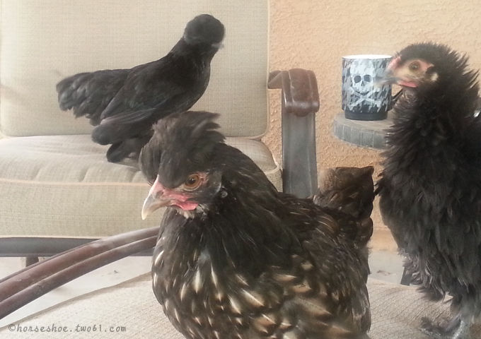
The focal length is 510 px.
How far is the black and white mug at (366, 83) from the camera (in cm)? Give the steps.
Opposite edges: (366, 54), (366, 120)
True size ≈ 12.4 cm
Size in pixels = 120 − 54 = 66 px
Distance = focal length × true size ÷ size in pixels = 510 × 12.4 ÷ 66 = 95.8 cm
